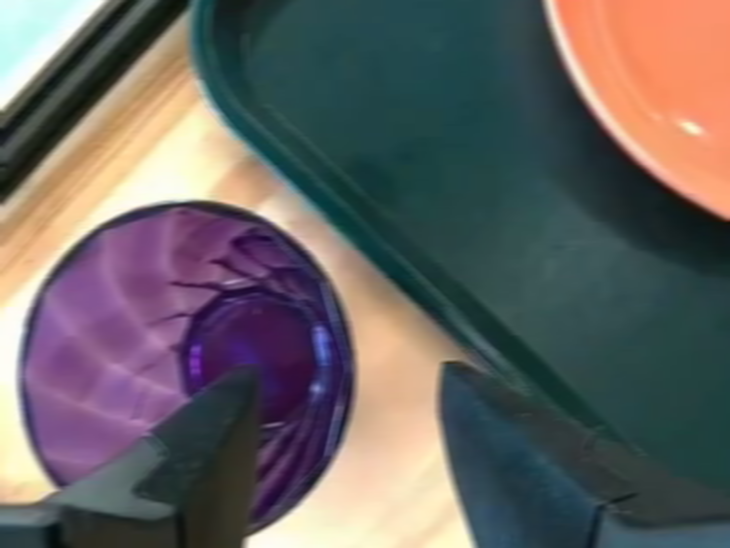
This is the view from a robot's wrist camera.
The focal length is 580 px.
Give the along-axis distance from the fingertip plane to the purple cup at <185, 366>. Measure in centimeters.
4.2cm.
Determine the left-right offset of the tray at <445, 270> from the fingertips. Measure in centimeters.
5.1cm to the right.
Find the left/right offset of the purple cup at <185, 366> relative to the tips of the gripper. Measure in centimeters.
4.2cm to the left.
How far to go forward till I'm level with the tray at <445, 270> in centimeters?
14.3cm.
